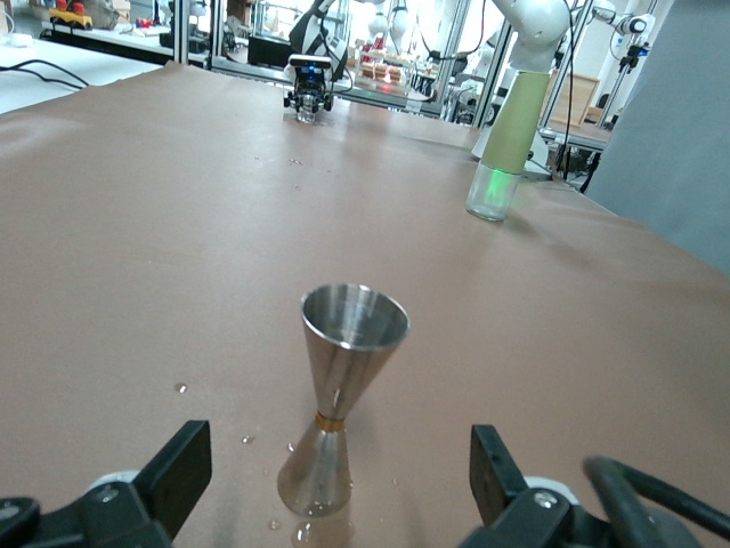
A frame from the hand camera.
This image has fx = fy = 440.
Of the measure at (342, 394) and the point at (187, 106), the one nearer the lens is the measure at (342, 394).
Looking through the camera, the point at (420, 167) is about 0.993 m away.
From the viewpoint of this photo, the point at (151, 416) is 0.263 m away.
